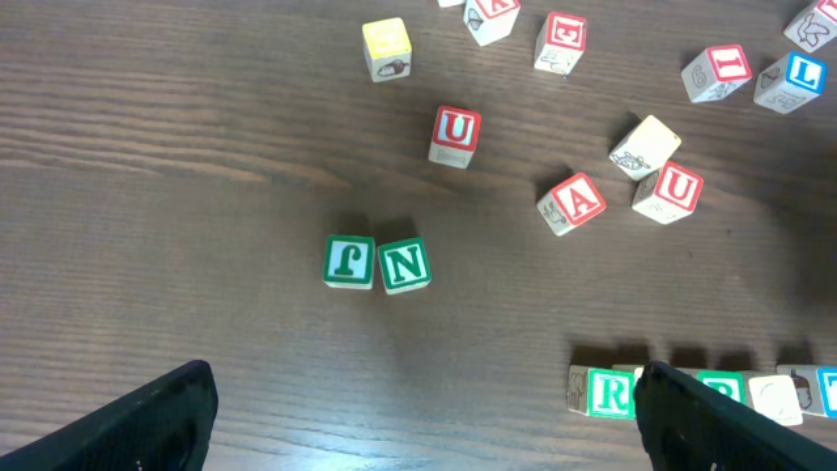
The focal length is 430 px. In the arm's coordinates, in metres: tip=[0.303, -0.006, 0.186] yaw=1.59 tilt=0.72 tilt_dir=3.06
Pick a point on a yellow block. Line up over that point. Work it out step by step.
Yellow block: at (385, 33)
Where the gripper would land: (392, 362)
Offset right in the image ≈ -0.014 m
Offset up in the image ≈ 0.226 m
Image right, in the arm's axes = (cos(yaw), sin(yaw)) = (cos(1.59), sin(1.59)) = (-0.019, 1.000)
Image up, in the arm's axes = (-sin(yaw), cos(yaw)) = (-1.000, -0.019)
Move = offset right × image right + offset up × image up = -0.014 × (-0.019, 1.000) + 0.226 × (-1.000, -0.019) = (-0.226, -0.018) m
Goal = tip + move = (0.303, -0.006) + (-0.226, -0.018) = (0.077, -0.024) m
Length of the move = √((-0.226)² + (-0.018)²) = 0.227 m
Lined up before the move (within 0.02 m)? 0.227 ≥ 0.02, so no
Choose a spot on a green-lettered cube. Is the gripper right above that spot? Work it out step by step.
Green-lettered cube: at (349, 249)
Where the gripper would land: (392, 362)
Offset right in the image ≈ -0.030 m
Offset up in the image ≈ 0.069 m
Image right, in the arm's axes = (cos(yaw), sin(yaw)) = (cos(1.59), sin(1.59)) = (-0.019, 1.000)
Image up, in the arm's axes = (-sin(yaw), cos(yaw)) = (-1.000, -0.019)
Move = offset right × image right + offset up × image up = -0.030 × (-0.019, 1.000) + 0.069 × (-1.000, -0.019) = (-0.068, -0.031) m
Goal = tip + move = (0.303, -0.006) + (-0.068, -0.031) = (0.235, -0.037) m
Length of the move = √((-0.068)² + (-0.031)²) = 0.075 m
Lined up (within 0.02 m)? 0.075 ≥ 0.02, so no
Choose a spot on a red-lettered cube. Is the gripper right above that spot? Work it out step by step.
Red-lettered cube: at (570, 204)
Where the gripper would land: (392, 362)
Offset right in the image ≈ 0.116 m
Offset up in the image ≈ 0.104 m
Image right, in the arm's axes = (cos(yaw), sin(yaw)) = (cos(1.59), sin(1.59)) = (-0.019, 1.000)
Image up, in the arm's axes = (-sin(yaw), cos(yaw)) = (-1.000, -0.019)
Move = offset right × image right + offset up × image up = 0.116 × (-0.019, 1.000) + 0.104 × (-1.000, -0.019) = (-0.106, 0.114) m
Goal = tip + move = (0.303, -0.006) + (-0.106, 0.114) = (0.197, 0.108) m
Length of the move = √((-0.106)² + 0.114²) = 0.156 m
Lined up (within 0.02 m)? 0.156 ≥ 0.02, so no
